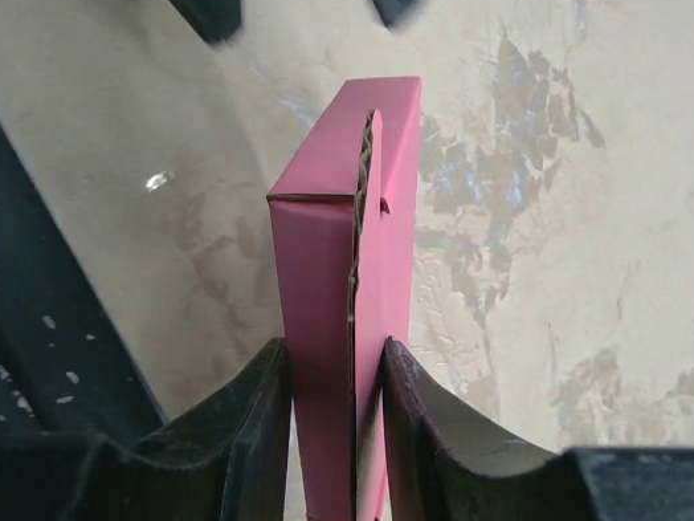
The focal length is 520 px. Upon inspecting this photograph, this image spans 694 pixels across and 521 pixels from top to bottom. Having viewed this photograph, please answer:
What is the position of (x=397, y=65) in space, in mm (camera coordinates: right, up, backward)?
(27, 103, -280)

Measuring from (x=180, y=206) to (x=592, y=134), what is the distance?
0.289m

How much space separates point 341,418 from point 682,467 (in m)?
0.111

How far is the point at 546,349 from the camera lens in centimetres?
35.2

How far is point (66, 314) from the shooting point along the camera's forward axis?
0.675ft

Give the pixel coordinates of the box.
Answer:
(351, 249)

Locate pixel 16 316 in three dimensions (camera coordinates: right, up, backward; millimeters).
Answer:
(-127, -21, -196)

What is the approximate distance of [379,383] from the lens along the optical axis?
14.7 centimetres

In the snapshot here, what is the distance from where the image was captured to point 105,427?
0.213 metres

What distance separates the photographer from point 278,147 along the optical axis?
0.247 meters

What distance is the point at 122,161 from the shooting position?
8.37 inches

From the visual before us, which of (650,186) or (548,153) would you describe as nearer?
(548,153)

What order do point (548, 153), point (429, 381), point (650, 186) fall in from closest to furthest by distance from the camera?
point (429, 381)
point (548, 153)
point (650, 186)

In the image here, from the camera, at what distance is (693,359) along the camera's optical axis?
45.6cm

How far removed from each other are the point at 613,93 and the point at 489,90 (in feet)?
0.410

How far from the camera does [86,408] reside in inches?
8.24

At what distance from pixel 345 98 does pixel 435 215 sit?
0.144 meters

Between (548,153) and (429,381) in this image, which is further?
(548,153)
